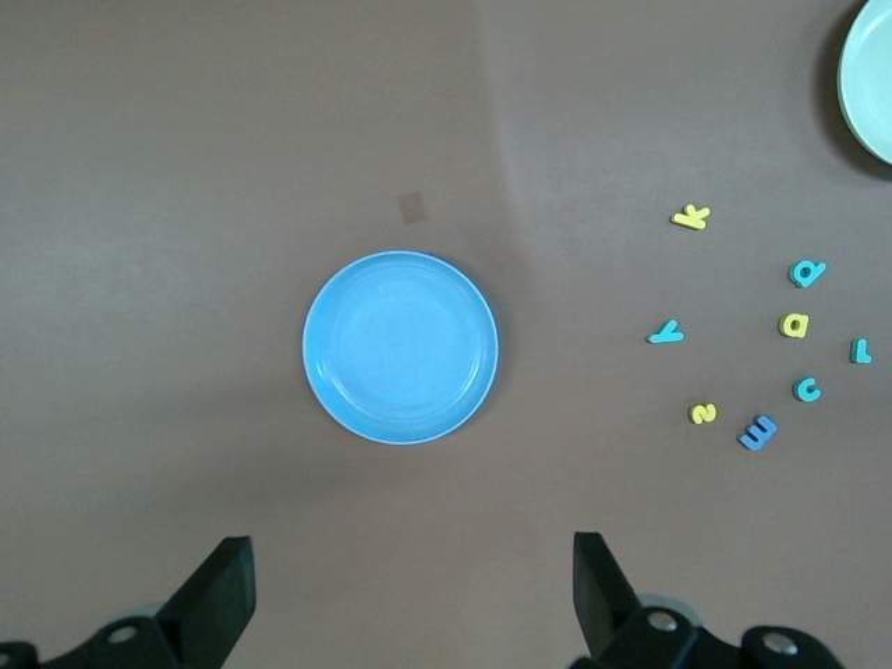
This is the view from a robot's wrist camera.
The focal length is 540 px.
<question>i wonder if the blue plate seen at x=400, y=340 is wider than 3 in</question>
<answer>Yes.</answer>
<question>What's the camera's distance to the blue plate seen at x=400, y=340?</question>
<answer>In this image, the depth of the blue plate seen at x=400, y=340 is roughly 0.562 m.</answer>
